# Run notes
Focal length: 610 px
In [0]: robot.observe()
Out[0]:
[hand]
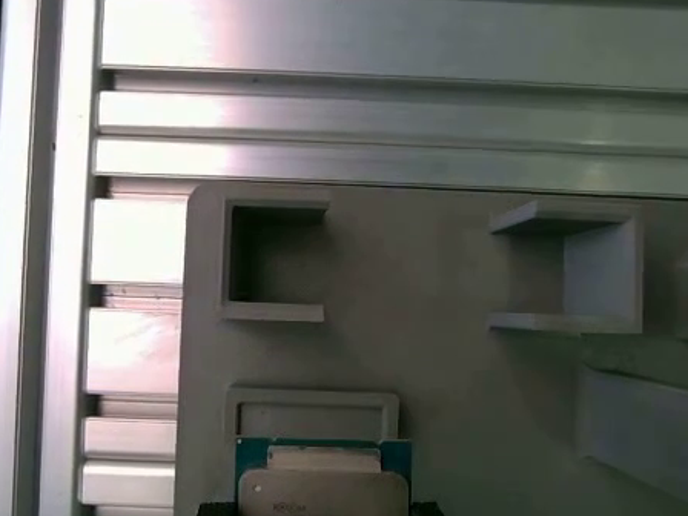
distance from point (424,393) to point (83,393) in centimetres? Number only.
12.3

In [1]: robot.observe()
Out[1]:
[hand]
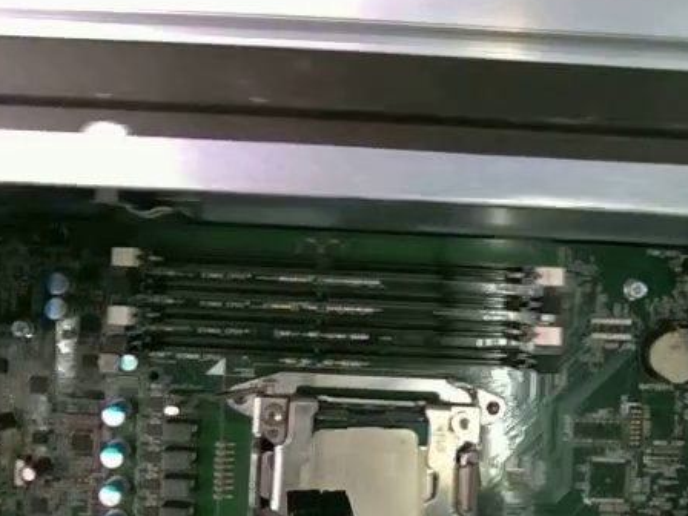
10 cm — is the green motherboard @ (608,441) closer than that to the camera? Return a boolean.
False

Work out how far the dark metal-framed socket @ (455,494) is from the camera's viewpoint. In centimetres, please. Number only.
22.3

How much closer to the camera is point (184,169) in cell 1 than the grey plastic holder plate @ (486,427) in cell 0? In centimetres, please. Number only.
14.3

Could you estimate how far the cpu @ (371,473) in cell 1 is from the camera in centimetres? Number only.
21.7

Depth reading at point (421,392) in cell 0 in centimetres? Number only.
21.6

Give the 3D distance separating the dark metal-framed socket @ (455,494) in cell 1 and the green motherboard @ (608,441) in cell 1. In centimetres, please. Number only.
6.2

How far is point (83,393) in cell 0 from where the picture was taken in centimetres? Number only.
21.2

